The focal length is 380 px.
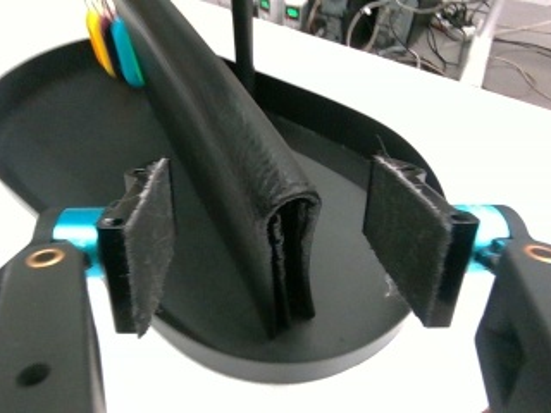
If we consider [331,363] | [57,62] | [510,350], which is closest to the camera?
[510,350]

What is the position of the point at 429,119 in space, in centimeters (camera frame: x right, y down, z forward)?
(10.4, -5.9, 26.5)

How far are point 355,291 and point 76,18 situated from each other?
38.1 centimetres

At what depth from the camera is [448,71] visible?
4.804 ft

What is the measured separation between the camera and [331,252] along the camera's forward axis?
0.19 metres

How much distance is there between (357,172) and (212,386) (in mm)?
138

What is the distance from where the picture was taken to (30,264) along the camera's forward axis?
0.210 feet

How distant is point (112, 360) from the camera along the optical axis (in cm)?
15.3

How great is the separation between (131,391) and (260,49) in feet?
0.97

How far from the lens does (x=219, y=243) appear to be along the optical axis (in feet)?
0.62

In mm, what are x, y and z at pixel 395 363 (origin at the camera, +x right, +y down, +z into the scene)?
(49, 65, 158)

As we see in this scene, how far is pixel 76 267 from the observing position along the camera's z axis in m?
0.06

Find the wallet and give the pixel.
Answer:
(221,129)

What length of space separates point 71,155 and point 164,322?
145 millimetres

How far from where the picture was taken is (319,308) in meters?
0.17

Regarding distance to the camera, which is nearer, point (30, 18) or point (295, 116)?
point (295, 116)

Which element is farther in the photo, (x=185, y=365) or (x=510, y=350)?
(x=185, y=365)

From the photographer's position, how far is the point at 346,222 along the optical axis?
203mm
